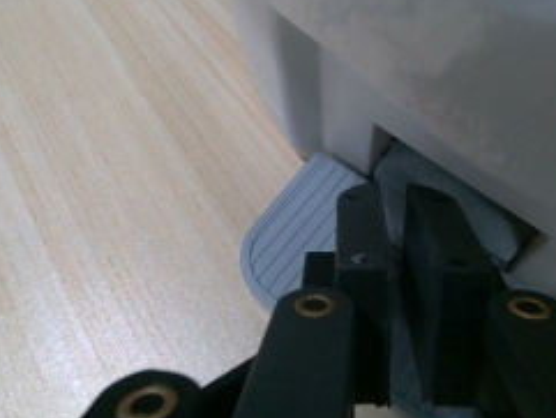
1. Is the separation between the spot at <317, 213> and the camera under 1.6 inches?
No.
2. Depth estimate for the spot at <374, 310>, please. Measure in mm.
70 millimetres.
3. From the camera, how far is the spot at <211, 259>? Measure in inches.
5.0 inches.
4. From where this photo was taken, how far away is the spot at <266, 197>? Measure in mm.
133 millimetres.
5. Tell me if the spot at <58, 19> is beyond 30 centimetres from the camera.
No.
